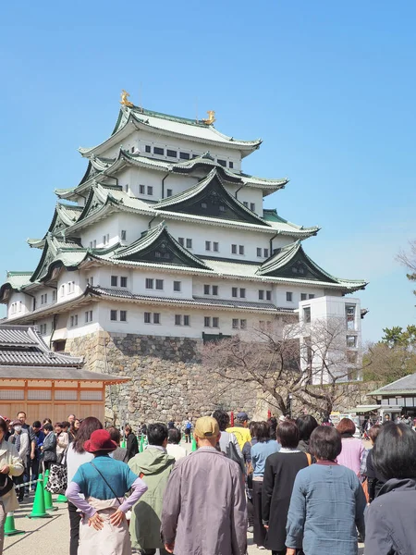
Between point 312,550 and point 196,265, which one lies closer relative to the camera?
point 312,550

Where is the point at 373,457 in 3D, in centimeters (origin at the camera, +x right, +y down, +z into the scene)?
(80, 87, 320)

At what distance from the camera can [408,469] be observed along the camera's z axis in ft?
10.1

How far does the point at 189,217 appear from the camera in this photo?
42.6 m

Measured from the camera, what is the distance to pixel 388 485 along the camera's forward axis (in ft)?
9.88

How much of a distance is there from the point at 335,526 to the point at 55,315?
40077 millimetres

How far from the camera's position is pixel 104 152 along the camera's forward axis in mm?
50688

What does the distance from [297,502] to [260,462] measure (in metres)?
3.66

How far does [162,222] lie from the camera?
134ft

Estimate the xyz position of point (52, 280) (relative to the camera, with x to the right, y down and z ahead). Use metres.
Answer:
(-10.13, 0.21, 42.88)

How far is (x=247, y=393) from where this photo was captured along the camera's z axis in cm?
4150

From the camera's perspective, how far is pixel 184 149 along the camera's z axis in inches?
1891

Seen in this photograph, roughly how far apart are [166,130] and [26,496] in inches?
1372

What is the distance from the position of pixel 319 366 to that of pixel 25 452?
25.6 m

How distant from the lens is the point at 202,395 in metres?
39.7

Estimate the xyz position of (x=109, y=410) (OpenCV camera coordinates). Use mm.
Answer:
(-5449, 7342, 36500)

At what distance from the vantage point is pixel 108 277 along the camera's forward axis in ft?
127

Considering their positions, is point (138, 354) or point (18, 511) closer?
point (18, 511)

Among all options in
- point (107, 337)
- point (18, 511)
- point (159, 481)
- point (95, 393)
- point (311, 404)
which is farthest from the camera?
point (107, 337)

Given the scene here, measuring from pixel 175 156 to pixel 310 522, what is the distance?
4417 centimetres

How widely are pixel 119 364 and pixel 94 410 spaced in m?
12.6

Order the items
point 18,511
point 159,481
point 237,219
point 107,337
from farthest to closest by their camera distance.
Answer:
1. point 237,219
2. point 107,337
3. point 18,511
4. point 159,481
